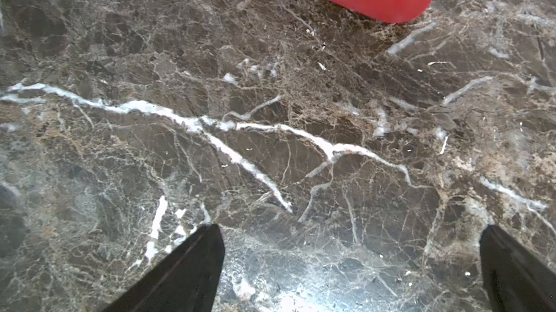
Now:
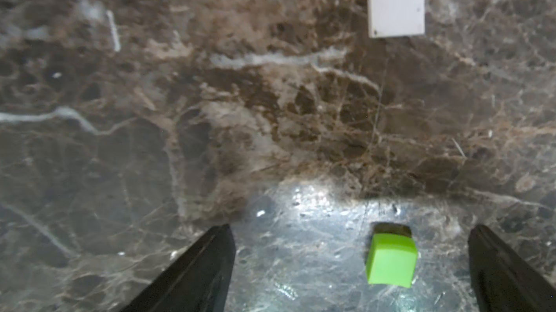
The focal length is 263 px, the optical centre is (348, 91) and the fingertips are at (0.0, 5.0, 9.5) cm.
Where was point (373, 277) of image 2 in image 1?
out of view
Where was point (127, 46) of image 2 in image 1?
[446, 154]
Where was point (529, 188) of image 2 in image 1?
out of view
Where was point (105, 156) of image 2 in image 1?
[406, 198]
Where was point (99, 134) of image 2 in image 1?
[411, 185]
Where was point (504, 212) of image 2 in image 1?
out of view
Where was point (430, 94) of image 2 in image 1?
out of view
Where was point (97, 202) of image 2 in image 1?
[388, 219]
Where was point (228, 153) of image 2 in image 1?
[466, 228]
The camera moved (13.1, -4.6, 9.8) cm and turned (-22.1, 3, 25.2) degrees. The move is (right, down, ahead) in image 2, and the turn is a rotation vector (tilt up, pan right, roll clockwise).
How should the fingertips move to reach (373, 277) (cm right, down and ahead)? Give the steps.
In image 1: out of view, so can't triangulate
Estimated depth ≈ 10.6 cm
Right of the camera ≈ 1.0 cm
Down from the camera ≈ 7.0 cm
Offset = (right, down, depth) - fingertips = (1.0, 7.0, 10.6) - (0.0, 5.0, 9.5) = (1.0, 2.0, 1.1) cm
Between the fingers? no
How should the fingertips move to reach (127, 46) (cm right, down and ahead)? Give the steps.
In image 1: (446, 154)
Lens distortion: small
With the camera's turn undone = (446, 154) rotated by (22.1, -3, -25.2) degrees = (427, 9)
Disparity in x = 427 - 127 = 300 px
Pixels from centre = 427 - 348 = 79 px
Depth = (focal length * move right - pixels from centre * move ahead) / disparity = (263 * 13.1 - 79 * 9.8) / 300 = (3445.3 - 774.2) / 300 = 2671.1 / 300 = 8.9 cm
Right of the camera = (x - centre x) * depth / focal length = (127 - 348) * 8.9 / 263 = -7.5 cm
Down from the camera = (y - centre y) * depth / focal length = (46 - 91) * 8.9 / 263 = -1.5 cm
Offset = (right, down, depth) - fingertips = (-7.5, -1.5, 8.9) - (0.0, 5.0, 9.5) = (-7.5, -6.5, -0.6) cm
Between the fingers? no
